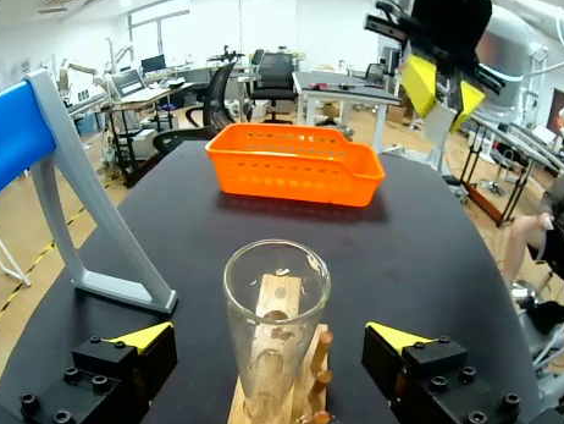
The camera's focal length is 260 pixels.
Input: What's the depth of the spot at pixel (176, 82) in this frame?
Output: roughly 183.4 cm
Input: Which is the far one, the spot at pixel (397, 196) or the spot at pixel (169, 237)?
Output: the spot at pixel (397, 196)
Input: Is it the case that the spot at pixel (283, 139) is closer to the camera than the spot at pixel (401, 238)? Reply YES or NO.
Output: NO
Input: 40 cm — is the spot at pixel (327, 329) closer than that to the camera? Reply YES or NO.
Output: YES
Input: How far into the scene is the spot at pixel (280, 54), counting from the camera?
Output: roughly 292.7 cm
